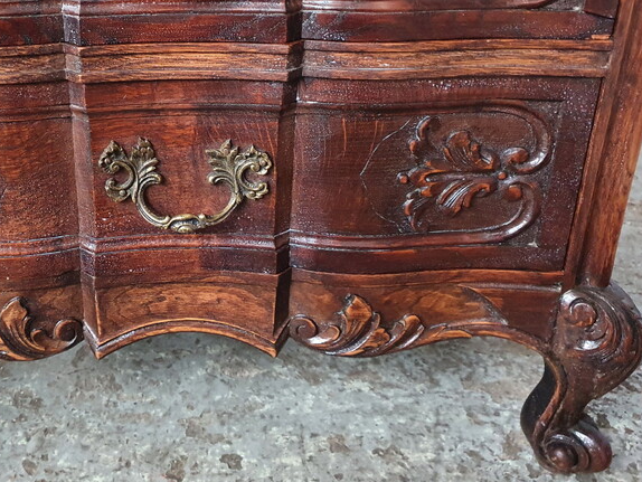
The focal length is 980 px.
Camera-to-lower drawer @ x=438, y=173 range?
Around 70.1 centimeters.
Report the depth value at the surface at x=544, y=422.
Around 78.1 centimeters.
camera to the surface at x=452, y=202 distance pls
Around 70.7 centimeters.
Is distance camera to the surface at x=493, y=310 smaller than 150 centimeters? Answer yes or no.
Yes.
The surface at x=290, y=313 is how far from the camera?
Around 74.4 centimeters.
Calculate the distance from the lower drawer @ x=438, y=173 to the surface at x=544, y=422.
Around 23.9 centimeters.
